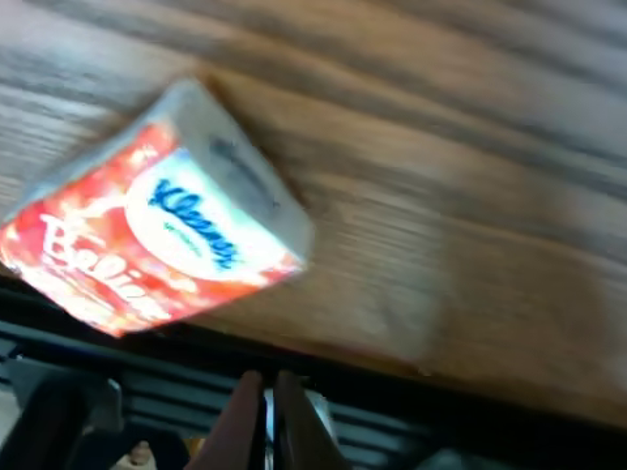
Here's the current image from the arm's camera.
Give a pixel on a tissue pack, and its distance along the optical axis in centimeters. (154, 223), 9.0 centimetres
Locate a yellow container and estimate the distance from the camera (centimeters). The camera can't see the yellow container from here.
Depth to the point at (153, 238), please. Depth: 9.3 centimetres.
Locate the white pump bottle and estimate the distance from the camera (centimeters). I can't see the white pump bottle here.
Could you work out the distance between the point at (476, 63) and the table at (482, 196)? About 3.8 centimetres, straight-line.
